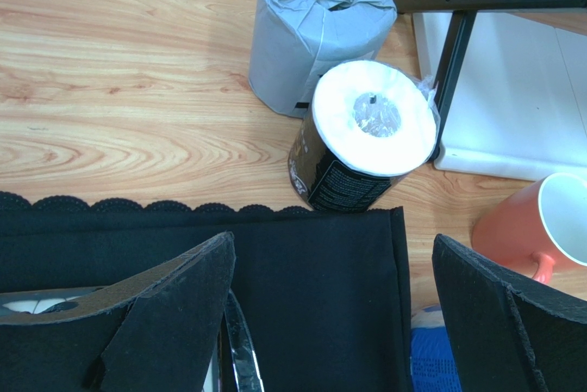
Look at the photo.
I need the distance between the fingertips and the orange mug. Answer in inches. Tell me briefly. roughly 8.5 in
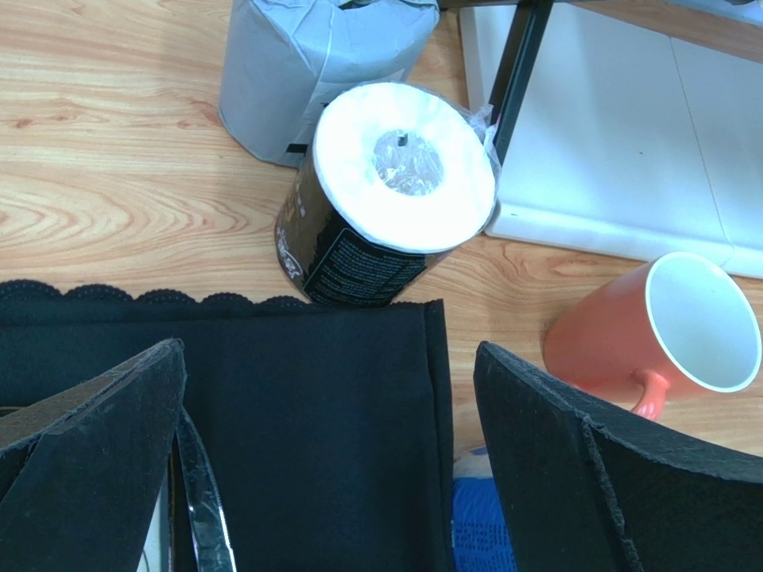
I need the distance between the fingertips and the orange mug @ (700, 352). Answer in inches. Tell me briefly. roughly 11.2 in
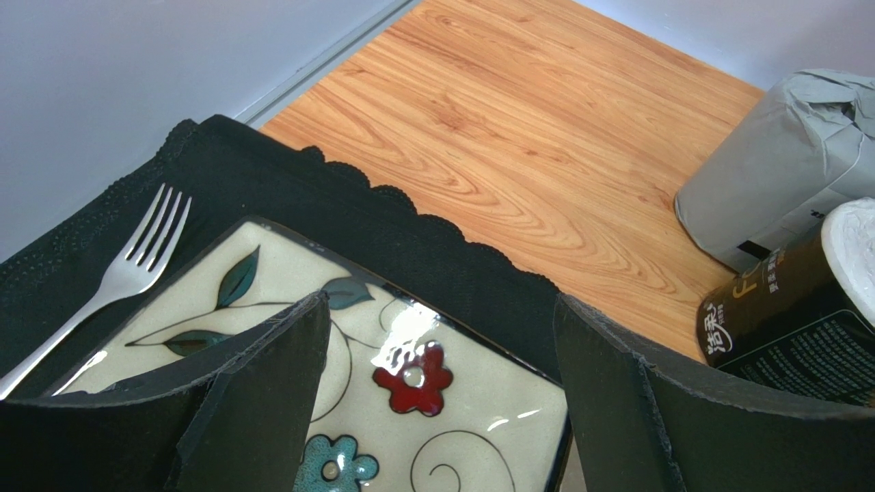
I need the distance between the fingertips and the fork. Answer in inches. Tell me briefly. roughly 7.5 in
